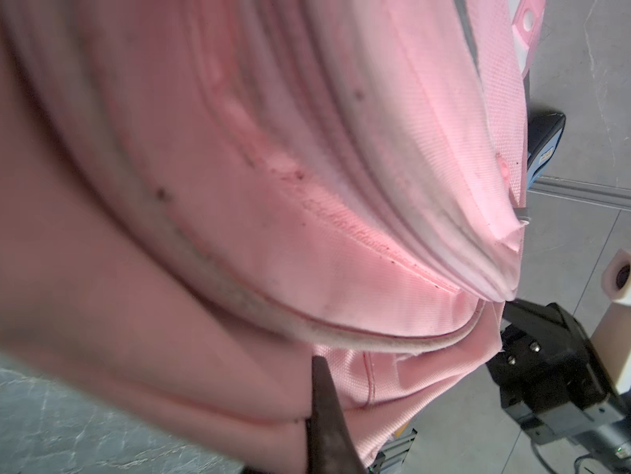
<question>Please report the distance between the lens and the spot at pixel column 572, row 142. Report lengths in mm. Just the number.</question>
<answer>613</answer>
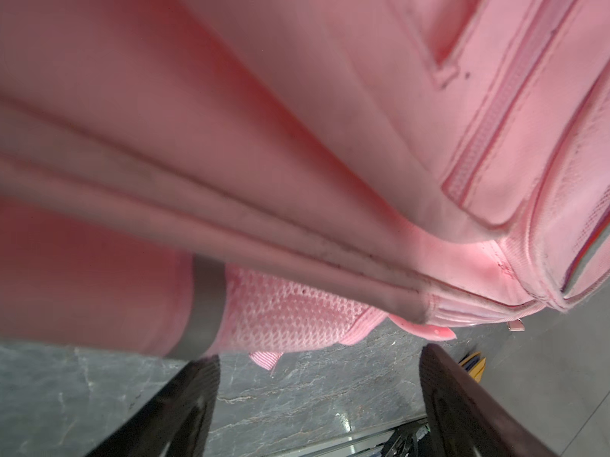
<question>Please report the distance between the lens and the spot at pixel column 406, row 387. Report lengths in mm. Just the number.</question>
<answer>360</answer>
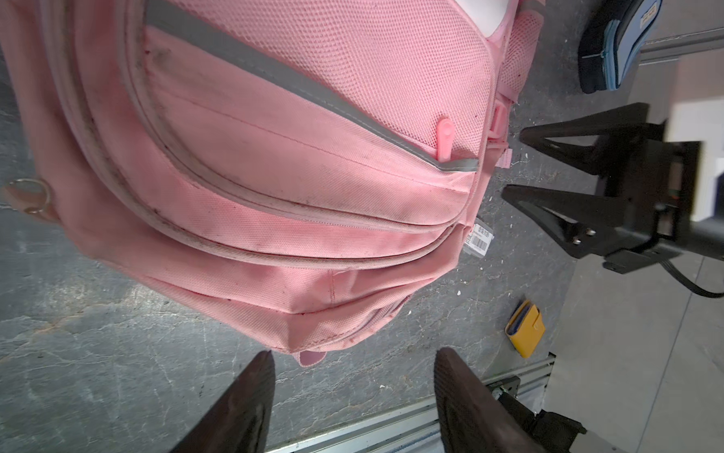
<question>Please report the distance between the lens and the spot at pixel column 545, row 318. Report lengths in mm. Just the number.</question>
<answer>636</answer>
